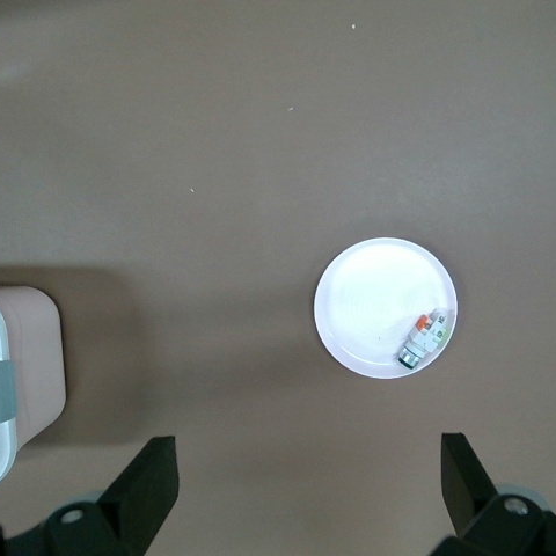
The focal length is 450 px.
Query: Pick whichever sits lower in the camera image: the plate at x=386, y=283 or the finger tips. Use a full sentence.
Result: The finger tips are lower in the camera image.
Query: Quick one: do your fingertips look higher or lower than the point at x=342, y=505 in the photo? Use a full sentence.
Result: The fingertips are higher in the photo.
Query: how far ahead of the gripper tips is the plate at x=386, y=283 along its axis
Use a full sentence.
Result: Along the tool axis, the plate at x=386, y=283 sits beyond the tool tip by 43.2 centimetres.
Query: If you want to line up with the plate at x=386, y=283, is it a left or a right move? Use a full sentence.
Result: The side of the gripper that the plate at x=386, y=283 is on is the right.
